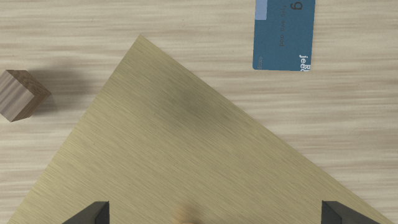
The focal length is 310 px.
Quick one: depth of the card at column 283, row 35?
Answer: 28.2 cm.
Tell me how far into the scene the cube at column 20, row 95 sits, measured from the camera.
Answer: 25.5 cm.
What's the distance from my viewpoint to the point at column 36, row 220?
Answer: 30.0 cm.
Report the depth value at the point at column 299, row 185.
Answer: 30.1 cm.
14 cm — is the point at column 176, row 133 closer than that to the camera? (yes/no)
Answer: No.
Looking at this photo, what's the depth of the point at column 162, row 5?
Answer: 27.8 cm.
Estimate how far from the lens the point at column 286, row 14 is.
Answer: 28.0 cm.
